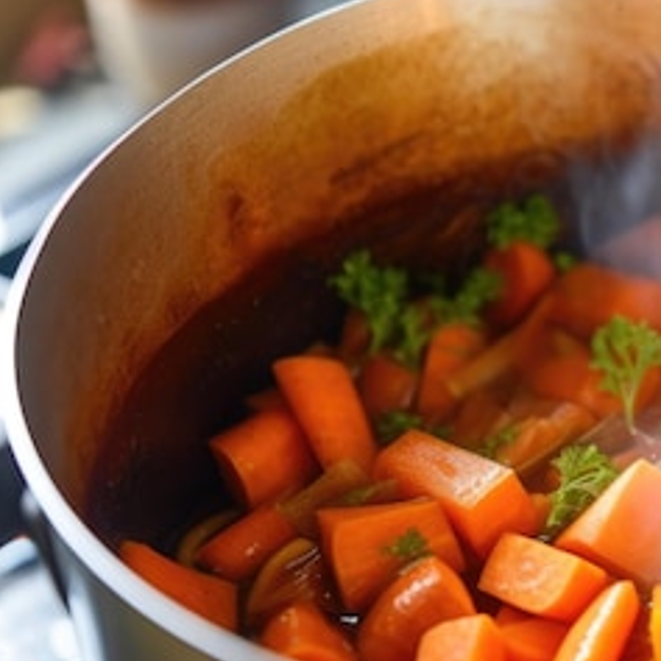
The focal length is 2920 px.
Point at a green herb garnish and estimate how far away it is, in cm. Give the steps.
Position in the image: (628, 358)
Edges: (628, 428), (631, 319)
Apparent size = √((631 - 628)² + (428 - 319)²) = 109 px
Actual size ≈ 2.4 cm
Distance from the camera = focal length · actual size / apparent size = 2920 · 2.4 / 109 = 64.3 cm
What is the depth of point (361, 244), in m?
0.651
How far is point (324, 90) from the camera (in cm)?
61.5
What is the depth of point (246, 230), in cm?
61.7
